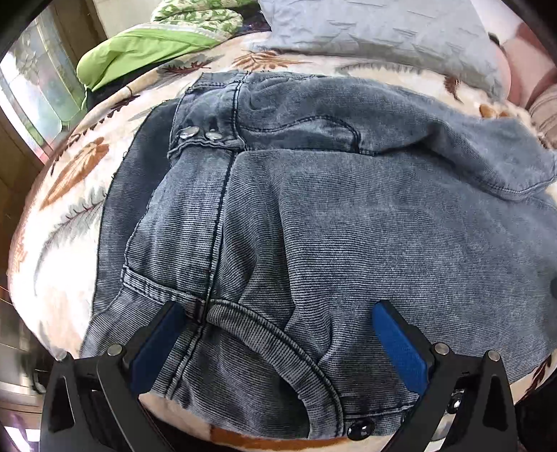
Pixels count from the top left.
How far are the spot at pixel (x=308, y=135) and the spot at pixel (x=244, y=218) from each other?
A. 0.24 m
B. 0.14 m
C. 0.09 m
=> C
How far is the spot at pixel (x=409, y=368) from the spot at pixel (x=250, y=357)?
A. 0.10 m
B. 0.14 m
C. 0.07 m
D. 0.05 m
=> C
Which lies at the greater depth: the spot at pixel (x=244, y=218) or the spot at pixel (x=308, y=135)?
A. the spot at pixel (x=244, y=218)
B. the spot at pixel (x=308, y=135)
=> B
